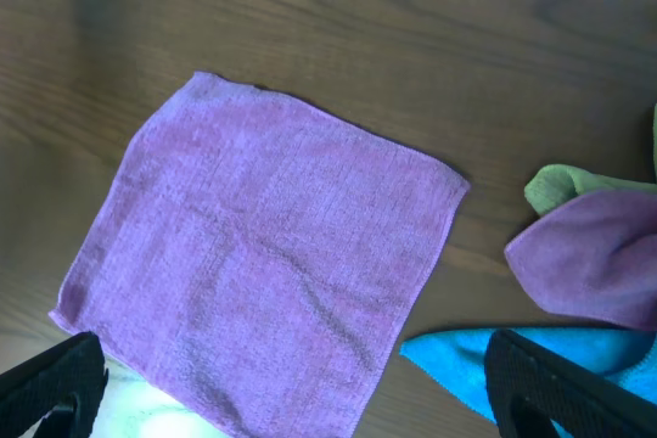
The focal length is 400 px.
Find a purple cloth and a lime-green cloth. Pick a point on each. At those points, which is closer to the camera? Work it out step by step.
Purple cloth: at (250, 273), depth ≈ 36.0 cm
Lime-green cloth: at (563, 181), depth ≈ 32.1 cm
Compare the depths: 32.1 < 36.0
Closer to the camera: lime-green cloth
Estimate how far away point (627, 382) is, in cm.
25.7
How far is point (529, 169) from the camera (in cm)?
34.5
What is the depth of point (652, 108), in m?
0.339
